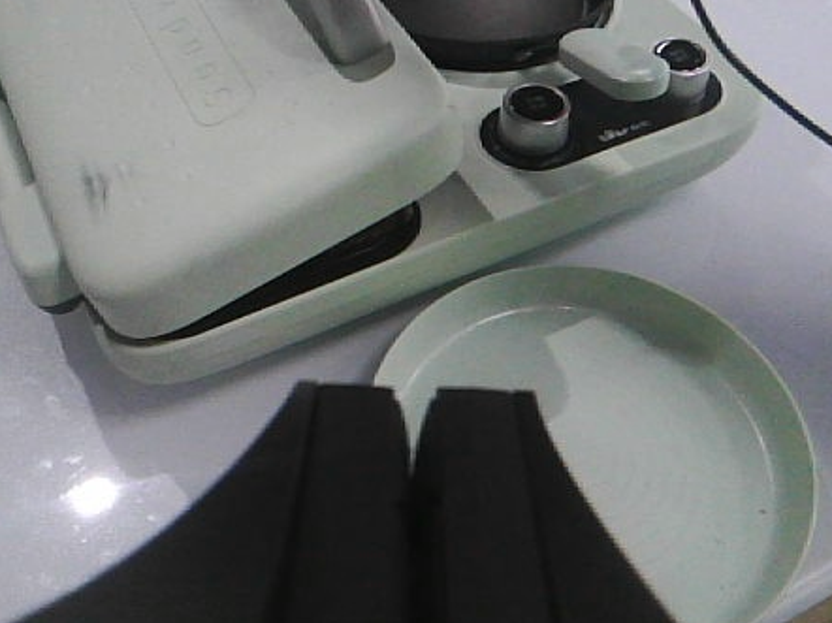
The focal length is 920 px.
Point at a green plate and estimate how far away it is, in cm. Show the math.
Location: (676, 428)
Edges: (454, 291), (803, 553)
Apparent size = sqrt((803 - 454)**2 + (553 - 291)**2) = 436 px
Physical size ~ 17.9 cm
Distance = focal length * physical size / apparent size = 920 * 17.9 / 436 = 37.8 cm
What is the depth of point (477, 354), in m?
0.428
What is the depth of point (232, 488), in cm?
8.8
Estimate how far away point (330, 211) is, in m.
0.357
